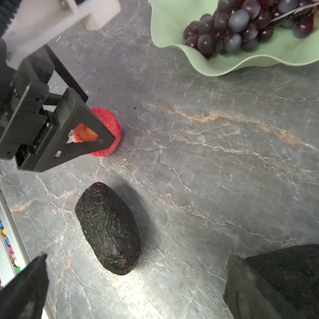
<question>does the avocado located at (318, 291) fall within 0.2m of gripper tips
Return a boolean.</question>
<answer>true</answer>
